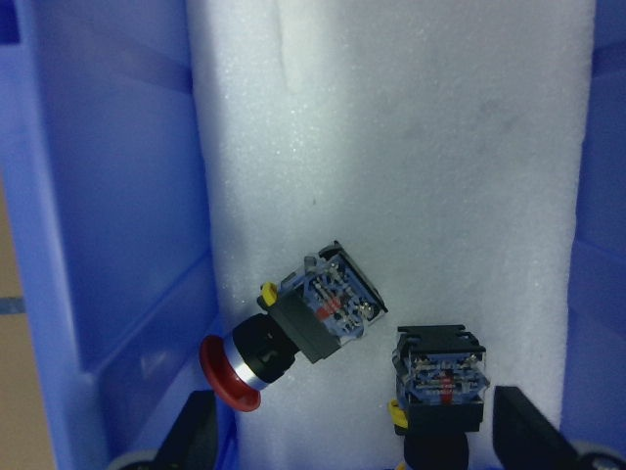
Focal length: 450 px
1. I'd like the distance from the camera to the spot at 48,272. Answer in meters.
around 0.102 meters
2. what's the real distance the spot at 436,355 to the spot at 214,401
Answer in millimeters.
around 96 millimeters
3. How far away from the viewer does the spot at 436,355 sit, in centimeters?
around 19.2 centimeters
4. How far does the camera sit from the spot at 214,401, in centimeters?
around 14.3 centimeters
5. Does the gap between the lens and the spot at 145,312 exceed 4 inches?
yes
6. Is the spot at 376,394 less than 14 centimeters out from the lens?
no
